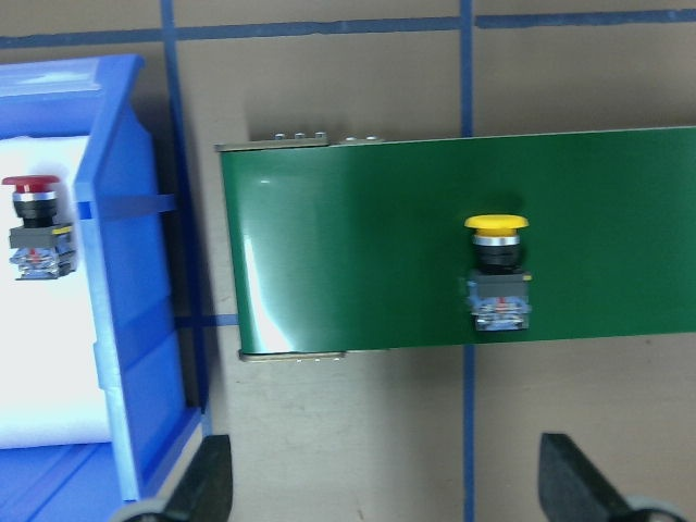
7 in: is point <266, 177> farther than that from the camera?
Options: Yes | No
Yes
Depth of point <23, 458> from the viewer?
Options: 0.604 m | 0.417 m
0.417 m
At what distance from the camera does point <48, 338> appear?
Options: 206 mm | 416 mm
416 mm
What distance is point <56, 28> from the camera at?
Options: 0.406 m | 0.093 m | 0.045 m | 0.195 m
0.406 m
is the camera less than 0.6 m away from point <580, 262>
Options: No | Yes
Yes
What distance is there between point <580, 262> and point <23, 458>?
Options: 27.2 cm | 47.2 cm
47.2 cm
